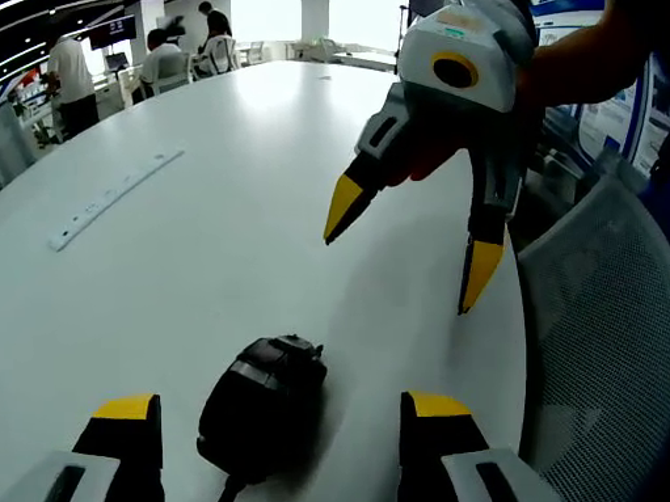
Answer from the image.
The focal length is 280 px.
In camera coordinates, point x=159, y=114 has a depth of 0.630 m.
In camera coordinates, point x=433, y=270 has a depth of 0.293 m.
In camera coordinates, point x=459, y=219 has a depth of 0.372 m.
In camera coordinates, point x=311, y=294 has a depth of 0.252 m.
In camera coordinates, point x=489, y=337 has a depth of 0.239 m.
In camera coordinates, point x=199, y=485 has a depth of 0.121 m.
